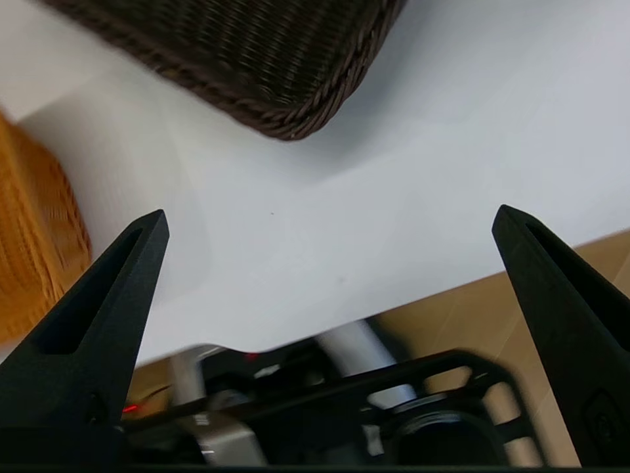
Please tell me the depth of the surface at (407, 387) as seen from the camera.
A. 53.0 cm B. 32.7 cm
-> B
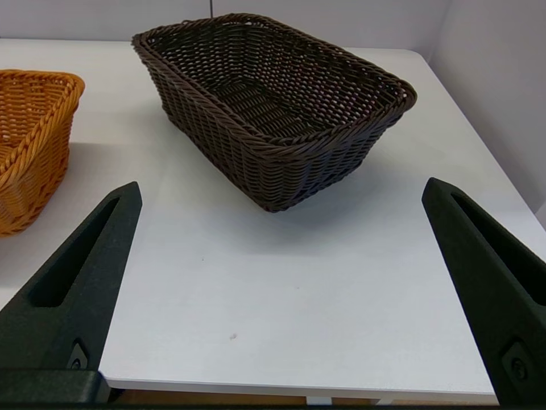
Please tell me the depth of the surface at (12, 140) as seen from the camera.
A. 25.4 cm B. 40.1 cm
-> B
